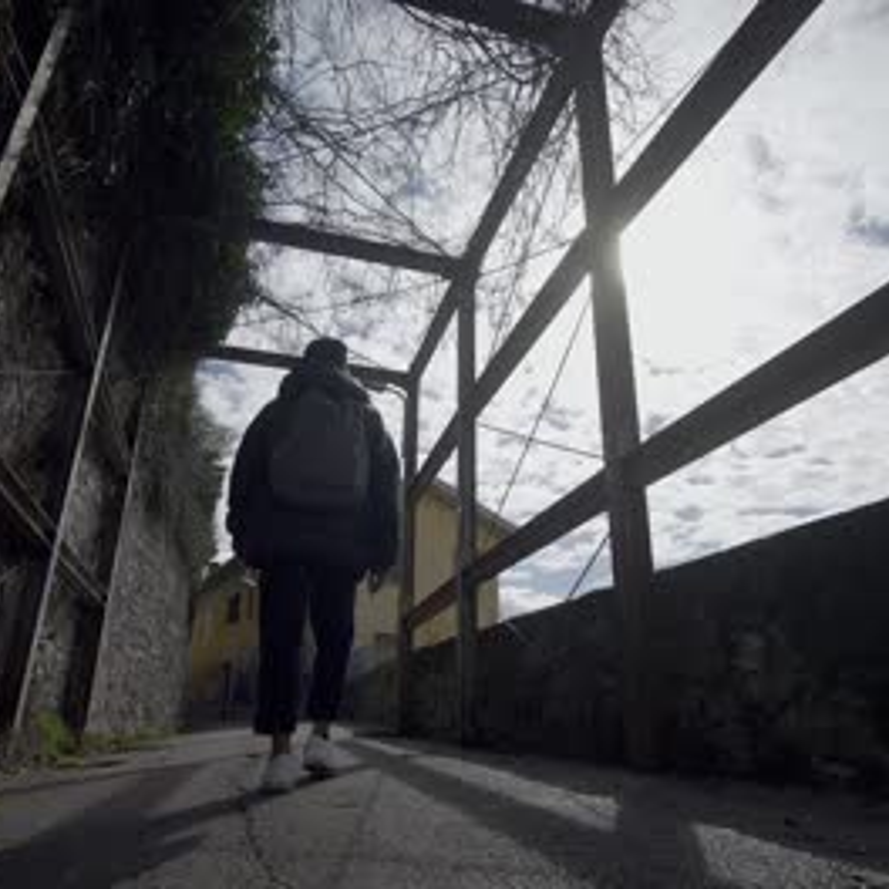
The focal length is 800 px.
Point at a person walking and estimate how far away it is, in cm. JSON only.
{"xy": [311, 543], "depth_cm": 302.9}
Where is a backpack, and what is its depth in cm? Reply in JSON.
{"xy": [321, 452], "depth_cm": 307.7}
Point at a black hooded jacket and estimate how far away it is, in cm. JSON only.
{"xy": [301, 527], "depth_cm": 303.6}
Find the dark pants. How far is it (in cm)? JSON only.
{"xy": [287, 634], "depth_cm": 299.6}
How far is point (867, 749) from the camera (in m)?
2.165
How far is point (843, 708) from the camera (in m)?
2.235
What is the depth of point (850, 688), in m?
2.217
